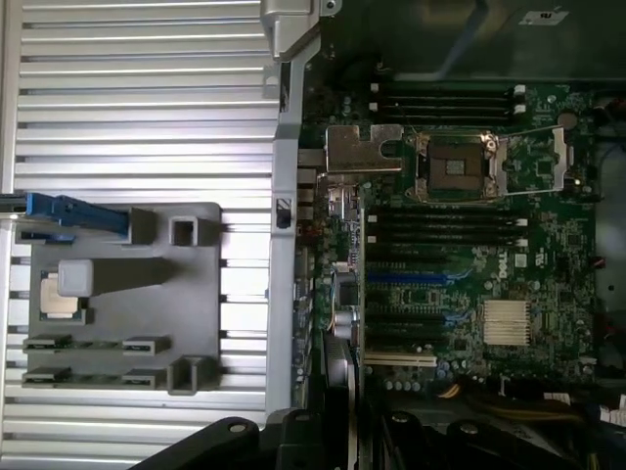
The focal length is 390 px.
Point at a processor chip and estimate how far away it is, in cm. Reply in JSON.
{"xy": [457, 165], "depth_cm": 39.6}
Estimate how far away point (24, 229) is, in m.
0.37
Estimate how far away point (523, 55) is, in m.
0.35
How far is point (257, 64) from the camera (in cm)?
42.9
